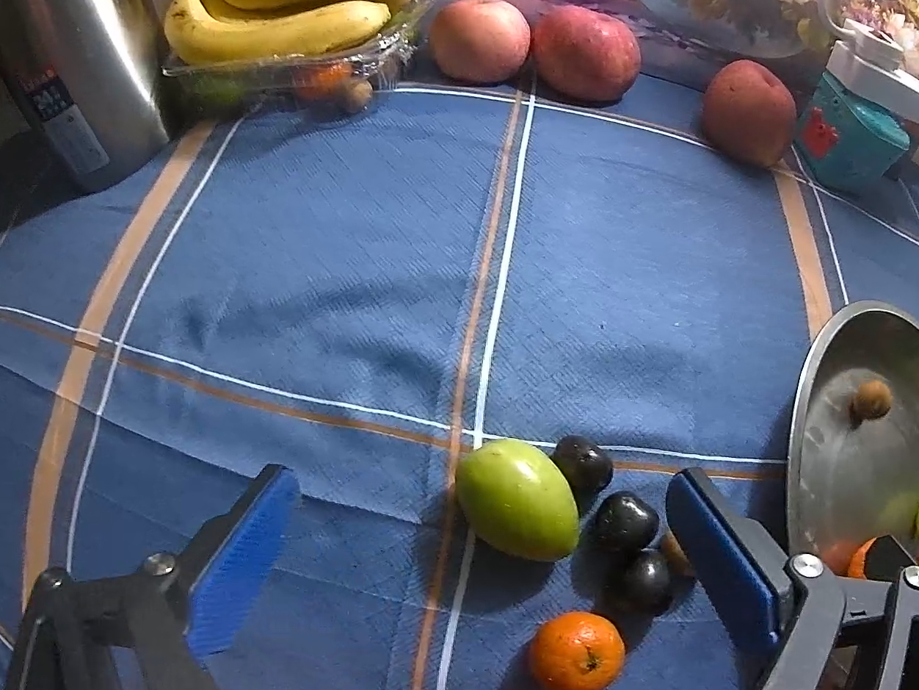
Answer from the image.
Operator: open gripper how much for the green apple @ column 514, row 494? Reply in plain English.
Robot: The estimated width of the green apple @ column 514, row 494 is 38 millimeters.
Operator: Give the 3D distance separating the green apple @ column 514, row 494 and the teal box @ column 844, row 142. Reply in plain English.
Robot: The vector from the green apple @ column 514, row 494 to the teal box @ column 844, row 142 has a length of 366 millimeters.
